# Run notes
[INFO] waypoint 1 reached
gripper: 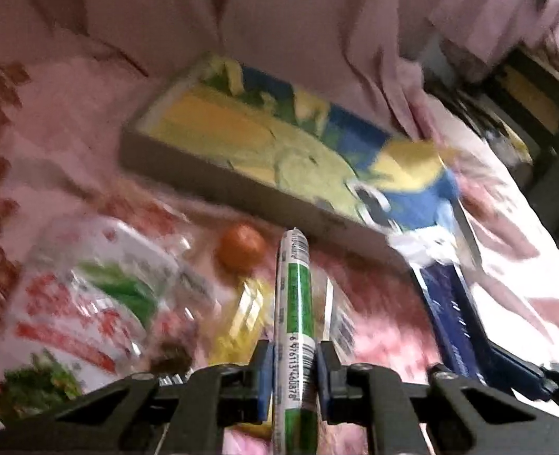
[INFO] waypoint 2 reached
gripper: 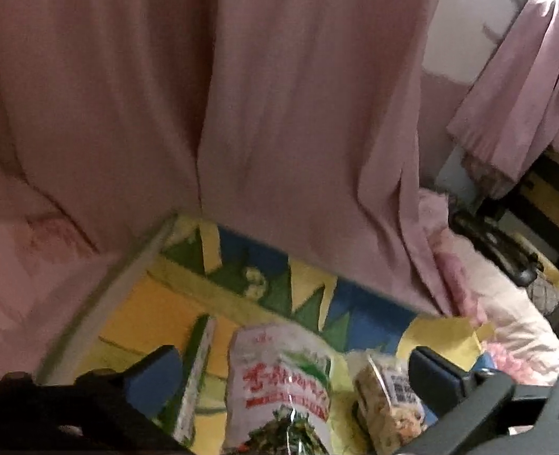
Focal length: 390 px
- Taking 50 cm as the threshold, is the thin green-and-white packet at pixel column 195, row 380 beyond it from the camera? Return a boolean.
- False
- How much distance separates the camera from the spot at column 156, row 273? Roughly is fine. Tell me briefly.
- Depth: 33 cm.
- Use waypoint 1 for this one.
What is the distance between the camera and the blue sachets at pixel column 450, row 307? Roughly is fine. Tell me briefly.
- About 22 cm.
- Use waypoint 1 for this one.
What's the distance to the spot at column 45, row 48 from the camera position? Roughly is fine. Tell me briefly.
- The camera is 36 cm from the spot at column 45, row 48.
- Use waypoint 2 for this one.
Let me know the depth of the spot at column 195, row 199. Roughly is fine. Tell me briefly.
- Estimated at 48 cm.
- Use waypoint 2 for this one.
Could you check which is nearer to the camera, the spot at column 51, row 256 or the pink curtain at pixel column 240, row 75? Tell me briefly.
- The spot at column 51, row 256 is closer.
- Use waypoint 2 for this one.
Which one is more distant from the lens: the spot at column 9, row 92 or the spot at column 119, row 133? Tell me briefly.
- The spot at column 119, row 133 is farther.
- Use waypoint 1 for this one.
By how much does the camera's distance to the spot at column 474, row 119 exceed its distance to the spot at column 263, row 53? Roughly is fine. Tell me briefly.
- 10 cm more distance.
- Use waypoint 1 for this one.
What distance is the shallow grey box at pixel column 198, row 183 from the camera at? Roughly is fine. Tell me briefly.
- It's roughly 31 cm from the lens.
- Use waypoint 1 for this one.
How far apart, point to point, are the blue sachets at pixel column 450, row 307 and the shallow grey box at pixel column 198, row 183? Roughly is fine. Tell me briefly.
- It's about 21 cm.
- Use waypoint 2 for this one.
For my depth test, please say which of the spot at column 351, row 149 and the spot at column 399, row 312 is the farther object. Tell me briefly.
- The spot at column 351, row 149 is further away.
